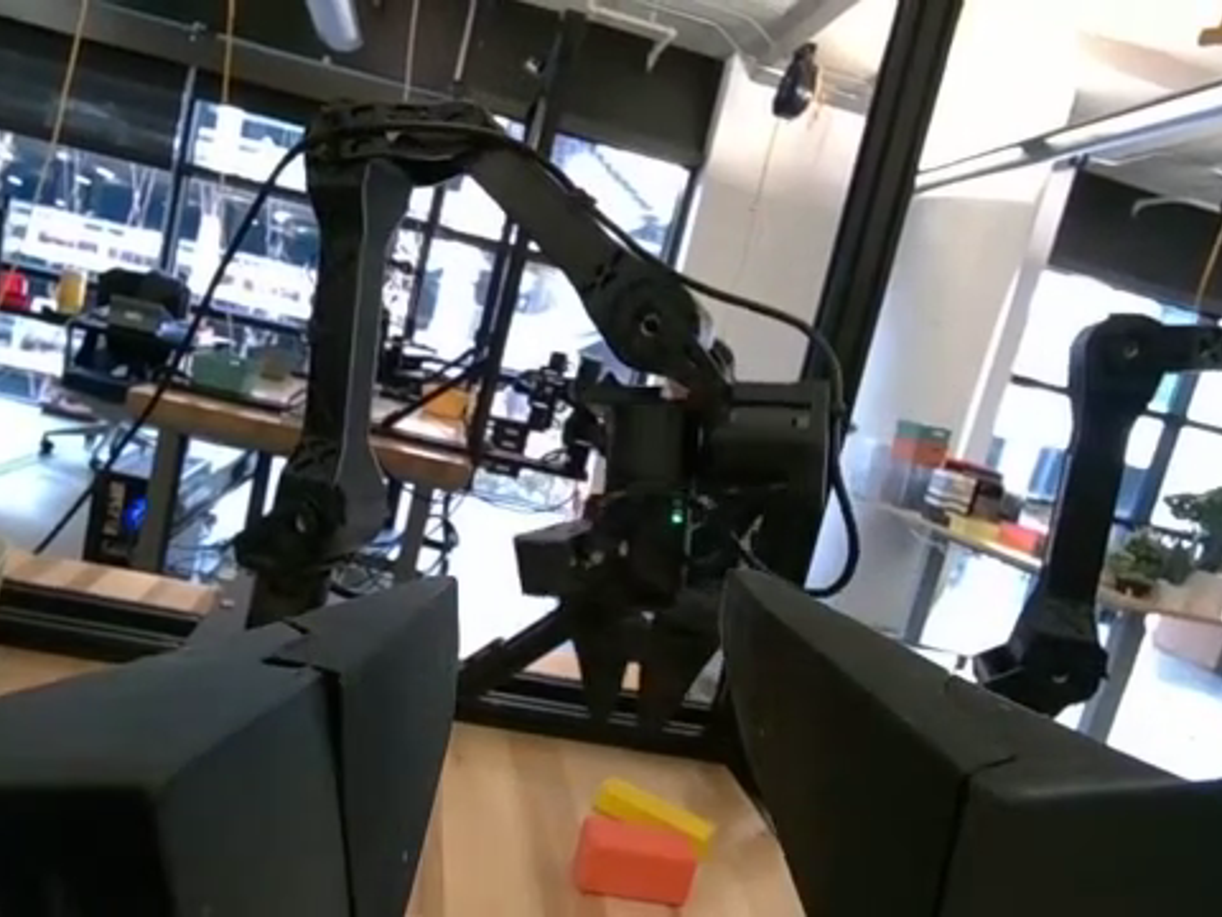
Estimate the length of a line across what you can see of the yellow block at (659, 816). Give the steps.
True size ≈ 7.6 cm
Edges: (599, 791), (711, 838)
Size in the image = √((711 − 599)² + (838 − 791)²) = 121 px
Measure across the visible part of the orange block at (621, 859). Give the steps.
True size ≈ 6.8 cm
Edges: (576, 850), (694, 874)
Size in the image = √((694 − 576)² + (874 − 850)²) = 120 px
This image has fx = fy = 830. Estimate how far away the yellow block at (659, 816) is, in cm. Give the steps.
Depth = focal length × true size ÷ size in the image = 830 × 7.6 ÷ 121 = 52.1 cm
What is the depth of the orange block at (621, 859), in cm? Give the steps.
Depth = focal length × true size ÷ size in the image = 830 × 6.8 ÷ 120 = 47.0 cm
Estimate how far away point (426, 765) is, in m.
0.084
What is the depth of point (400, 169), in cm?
54.8
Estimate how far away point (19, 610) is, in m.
0.601
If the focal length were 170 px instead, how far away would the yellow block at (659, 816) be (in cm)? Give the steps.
Depth = focal length × true size ÷ size in the image = 170 × 7.6 ÷ 121 = 10.7 cm
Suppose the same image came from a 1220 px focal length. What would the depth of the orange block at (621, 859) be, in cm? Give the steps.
Depth = focal length × true size ÷ size in the image = 1220 × 6.8 ÷ 120 = 69.1 cm
